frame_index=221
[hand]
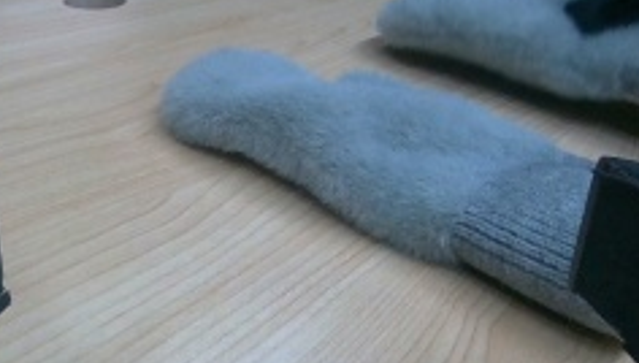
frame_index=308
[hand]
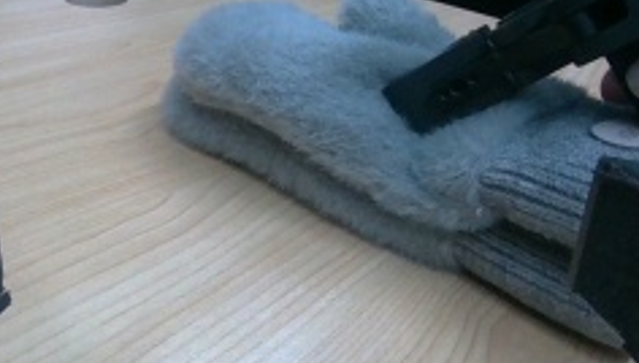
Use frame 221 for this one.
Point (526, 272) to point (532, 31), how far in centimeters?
18.4cm
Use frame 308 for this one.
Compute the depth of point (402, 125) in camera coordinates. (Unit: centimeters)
21.2cm
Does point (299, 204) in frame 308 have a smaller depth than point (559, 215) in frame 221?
no
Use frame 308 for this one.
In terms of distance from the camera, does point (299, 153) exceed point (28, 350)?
yes
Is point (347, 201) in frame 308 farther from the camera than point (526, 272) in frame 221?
yes
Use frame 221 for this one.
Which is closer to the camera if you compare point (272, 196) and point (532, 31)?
point (272, 196)
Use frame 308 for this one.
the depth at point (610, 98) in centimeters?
21.1cm
